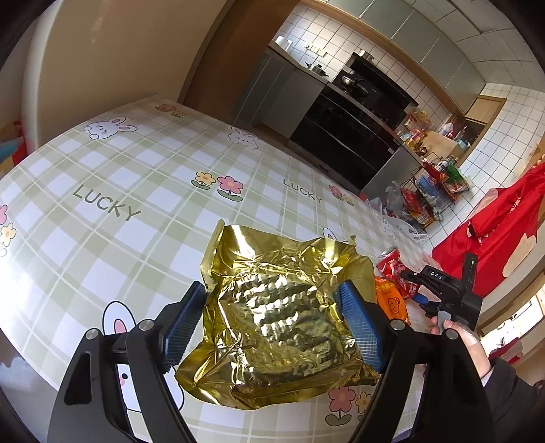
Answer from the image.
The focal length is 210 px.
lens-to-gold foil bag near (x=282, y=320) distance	11 centimetres
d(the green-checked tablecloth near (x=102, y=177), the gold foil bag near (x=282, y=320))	26 centimetres
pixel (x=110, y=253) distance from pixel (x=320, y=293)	18 centimetres
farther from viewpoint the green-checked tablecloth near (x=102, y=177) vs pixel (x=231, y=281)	the green-checked tablecloth near (x=102, y=177)
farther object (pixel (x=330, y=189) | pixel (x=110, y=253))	pixel (x=330, y=189)
